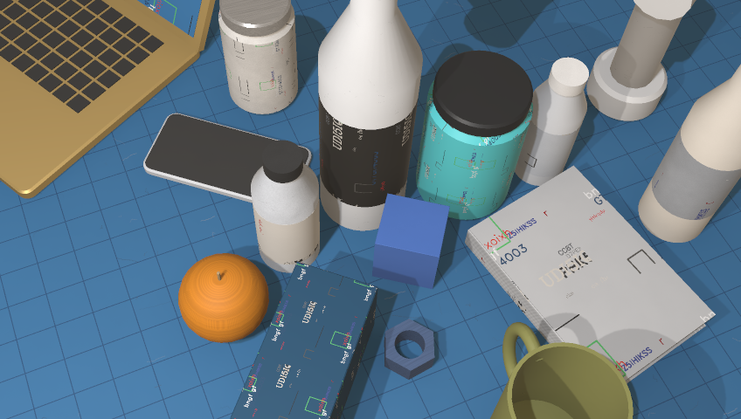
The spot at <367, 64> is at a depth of 615 millimeters.
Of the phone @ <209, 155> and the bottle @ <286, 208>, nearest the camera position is the bottle.
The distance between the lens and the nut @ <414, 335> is 727 millimeters.
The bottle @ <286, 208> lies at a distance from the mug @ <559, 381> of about 243 millimeters.
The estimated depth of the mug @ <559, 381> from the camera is 671 millimeters.
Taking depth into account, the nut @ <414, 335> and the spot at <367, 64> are 234 millimeters apart.
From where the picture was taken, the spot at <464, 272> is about 772 millimeters away.
